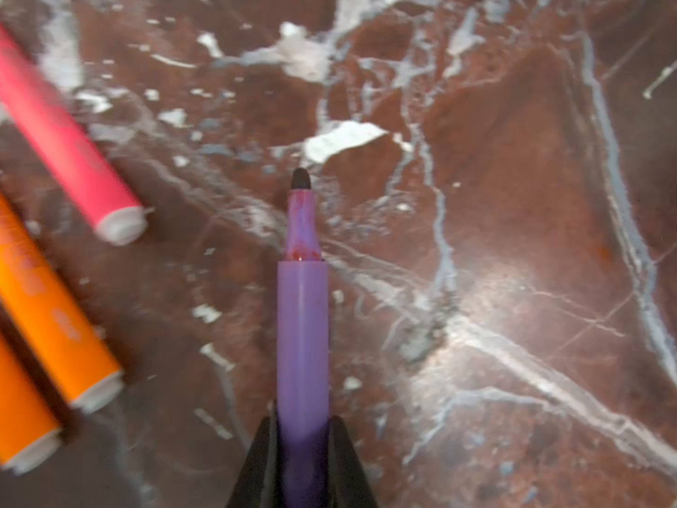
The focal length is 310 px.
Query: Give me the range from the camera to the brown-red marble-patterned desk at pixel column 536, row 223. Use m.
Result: 0.11
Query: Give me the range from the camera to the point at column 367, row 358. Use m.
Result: 0.11
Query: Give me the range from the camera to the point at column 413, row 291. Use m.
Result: 0.11
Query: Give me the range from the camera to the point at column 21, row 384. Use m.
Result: 0.10
